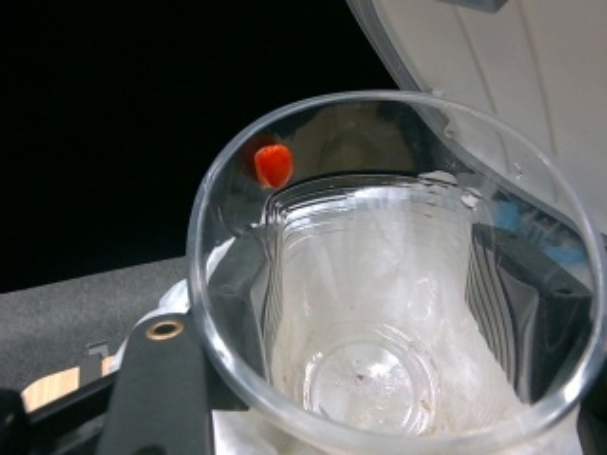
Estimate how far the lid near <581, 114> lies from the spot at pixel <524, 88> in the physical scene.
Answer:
2.8 cm.
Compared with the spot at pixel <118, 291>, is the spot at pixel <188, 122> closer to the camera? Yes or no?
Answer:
Yes.
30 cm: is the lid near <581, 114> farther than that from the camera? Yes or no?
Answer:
No.
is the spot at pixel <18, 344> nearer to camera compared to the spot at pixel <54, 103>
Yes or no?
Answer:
No.
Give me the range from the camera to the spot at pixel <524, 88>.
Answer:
17.1 cm.
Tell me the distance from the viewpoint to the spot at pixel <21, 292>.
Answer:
151.9 cm.
